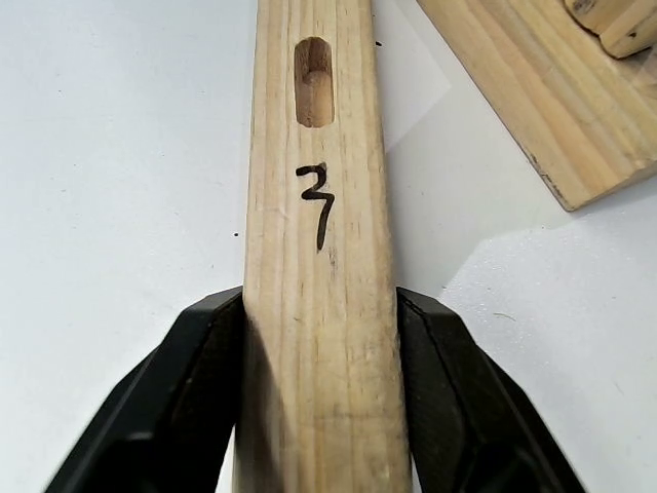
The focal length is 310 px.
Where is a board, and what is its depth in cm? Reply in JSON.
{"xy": [322, 423], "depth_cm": 6.9}
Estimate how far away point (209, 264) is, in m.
0.11
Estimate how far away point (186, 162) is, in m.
0.12
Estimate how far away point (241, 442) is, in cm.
8.1
